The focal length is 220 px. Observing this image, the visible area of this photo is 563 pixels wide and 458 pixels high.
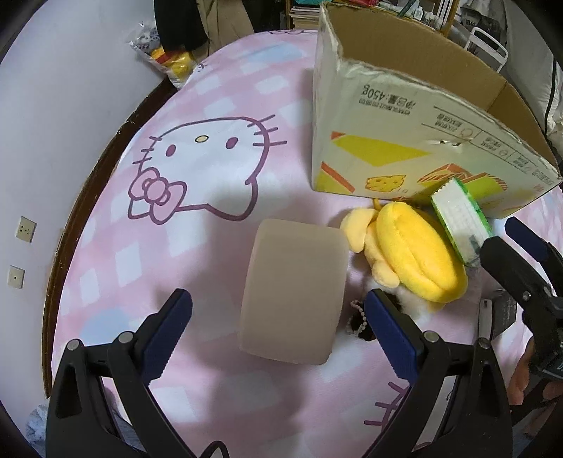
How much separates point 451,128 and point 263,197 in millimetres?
142

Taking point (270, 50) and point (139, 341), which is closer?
point (139, 341)

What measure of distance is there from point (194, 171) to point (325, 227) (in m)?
0.14

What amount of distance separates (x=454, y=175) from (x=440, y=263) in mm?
61

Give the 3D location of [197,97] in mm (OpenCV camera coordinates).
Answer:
(-108, -175, 236)

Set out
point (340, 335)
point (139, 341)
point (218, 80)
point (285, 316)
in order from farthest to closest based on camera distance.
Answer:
point (218, 80), point (340, 335), point (285, 316), point (139, 341)

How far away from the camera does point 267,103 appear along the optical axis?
210mm

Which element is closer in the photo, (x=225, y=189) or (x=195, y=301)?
(x=195, y=301)

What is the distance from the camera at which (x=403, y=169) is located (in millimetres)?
116

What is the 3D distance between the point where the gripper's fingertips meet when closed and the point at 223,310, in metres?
0.05

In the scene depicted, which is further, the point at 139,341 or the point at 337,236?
the point at 337,236

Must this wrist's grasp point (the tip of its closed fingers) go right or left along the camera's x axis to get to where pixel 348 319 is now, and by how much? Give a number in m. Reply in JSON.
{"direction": "right", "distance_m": 0.051}

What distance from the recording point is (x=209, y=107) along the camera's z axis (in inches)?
8.76

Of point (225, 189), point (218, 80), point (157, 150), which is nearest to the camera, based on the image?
point (225, 189)

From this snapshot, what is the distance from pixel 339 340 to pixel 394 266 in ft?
0.23

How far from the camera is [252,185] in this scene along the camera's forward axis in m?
0.18

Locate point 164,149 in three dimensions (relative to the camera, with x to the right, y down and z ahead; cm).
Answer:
(-12.6, -8.9, 20.6)

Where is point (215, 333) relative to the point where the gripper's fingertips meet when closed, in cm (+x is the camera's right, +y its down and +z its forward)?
(-4.5, 4.1, 1.0)

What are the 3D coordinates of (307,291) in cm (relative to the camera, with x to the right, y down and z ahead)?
(1.4, 3.0, 10.2)

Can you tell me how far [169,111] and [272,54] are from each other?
0.18 meters

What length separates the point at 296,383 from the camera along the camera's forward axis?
0.13 metres

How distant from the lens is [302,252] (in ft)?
0.35

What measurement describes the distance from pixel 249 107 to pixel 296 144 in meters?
0.08

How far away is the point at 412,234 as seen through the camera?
10.8 cm

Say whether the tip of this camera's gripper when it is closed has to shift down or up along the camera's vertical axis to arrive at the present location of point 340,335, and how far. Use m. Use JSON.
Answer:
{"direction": "down", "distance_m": 0.041}

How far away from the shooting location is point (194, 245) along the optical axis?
163 millimetres

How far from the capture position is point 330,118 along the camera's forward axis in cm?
8.9
